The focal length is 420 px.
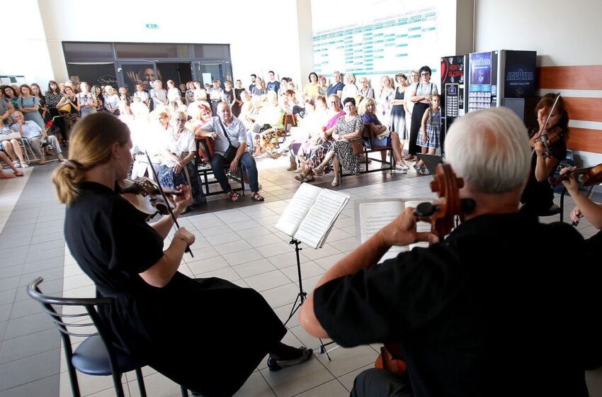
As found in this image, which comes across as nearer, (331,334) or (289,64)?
(331,334)

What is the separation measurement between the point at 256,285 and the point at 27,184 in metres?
5.94

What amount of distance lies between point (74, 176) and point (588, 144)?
18.3 ft

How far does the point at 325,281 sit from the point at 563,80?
5.54 meters

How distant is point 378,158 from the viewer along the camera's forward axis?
776cm

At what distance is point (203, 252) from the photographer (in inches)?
155

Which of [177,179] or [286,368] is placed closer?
[286,368]

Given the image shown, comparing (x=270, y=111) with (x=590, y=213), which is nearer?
(x=590, y=213)

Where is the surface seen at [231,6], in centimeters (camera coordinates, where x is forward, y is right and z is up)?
(1367, -225, 620)

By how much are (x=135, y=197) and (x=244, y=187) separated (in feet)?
12.3

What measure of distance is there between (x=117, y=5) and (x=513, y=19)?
35.8 ft

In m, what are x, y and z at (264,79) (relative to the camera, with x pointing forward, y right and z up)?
(13.71, -1.18, 3.83)

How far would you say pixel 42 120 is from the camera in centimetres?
980

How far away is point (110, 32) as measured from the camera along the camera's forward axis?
12.4 m

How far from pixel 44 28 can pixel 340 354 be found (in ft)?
41.7

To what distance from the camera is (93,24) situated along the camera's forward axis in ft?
39.5

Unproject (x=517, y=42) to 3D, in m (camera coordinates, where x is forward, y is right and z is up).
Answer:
(5.77, 2.94, 2.12)

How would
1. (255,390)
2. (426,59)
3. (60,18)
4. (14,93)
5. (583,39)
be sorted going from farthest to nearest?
(60,18)
(14,93)
(426,59)
(583,39)
(255,390)

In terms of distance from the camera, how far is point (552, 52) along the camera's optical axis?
5.34 meters

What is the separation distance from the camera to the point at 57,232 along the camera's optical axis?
4809mm

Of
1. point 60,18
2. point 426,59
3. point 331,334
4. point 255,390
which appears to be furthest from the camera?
point 60,18

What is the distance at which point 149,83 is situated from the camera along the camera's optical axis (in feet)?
44.6

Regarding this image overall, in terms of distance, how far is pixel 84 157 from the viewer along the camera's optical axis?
64.1 inches
